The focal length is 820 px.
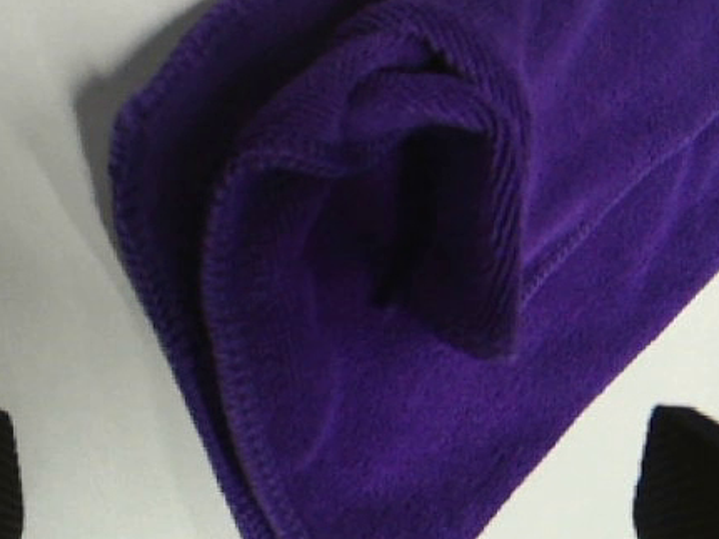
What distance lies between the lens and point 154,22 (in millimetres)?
138

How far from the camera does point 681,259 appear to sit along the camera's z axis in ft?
0.86

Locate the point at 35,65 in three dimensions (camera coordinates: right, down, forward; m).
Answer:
(-0.050, -0.032, 0.126)

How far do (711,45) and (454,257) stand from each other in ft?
0.41

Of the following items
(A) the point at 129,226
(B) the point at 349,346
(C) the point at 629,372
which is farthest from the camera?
(C) the point at 629,372

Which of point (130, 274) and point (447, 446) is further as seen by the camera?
point (447, 446)

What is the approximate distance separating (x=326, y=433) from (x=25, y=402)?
0.196 feet

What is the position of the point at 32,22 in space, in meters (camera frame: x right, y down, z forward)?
(-0.050, -0.038, 0.124)

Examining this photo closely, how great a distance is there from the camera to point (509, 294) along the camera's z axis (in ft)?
0.55

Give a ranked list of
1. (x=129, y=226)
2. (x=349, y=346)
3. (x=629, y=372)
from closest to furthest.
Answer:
(x=129, y=226) → (x=349, y=346) → (x=629, y=372)

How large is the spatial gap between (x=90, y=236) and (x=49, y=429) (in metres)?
0.04

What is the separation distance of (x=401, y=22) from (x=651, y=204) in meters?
0.13

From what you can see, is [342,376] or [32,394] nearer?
[32,394]

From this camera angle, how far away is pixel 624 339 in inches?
9.59

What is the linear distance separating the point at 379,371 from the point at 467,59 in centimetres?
6.8

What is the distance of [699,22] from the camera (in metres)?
0.24

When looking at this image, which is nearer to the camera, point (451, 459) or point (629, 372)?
point (451, 459)

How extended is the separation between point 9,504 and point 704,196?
228mm

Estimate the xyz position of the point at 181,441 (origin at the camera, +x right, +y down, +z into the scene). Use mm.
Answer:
(-35, 34, 162)

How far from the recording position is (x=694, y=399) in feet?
0.98

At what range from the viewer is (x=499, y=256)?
0.16 metres

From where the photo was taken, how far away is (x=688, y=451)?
0.358 feet

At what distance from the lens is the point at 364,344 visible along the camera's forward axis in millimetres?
174
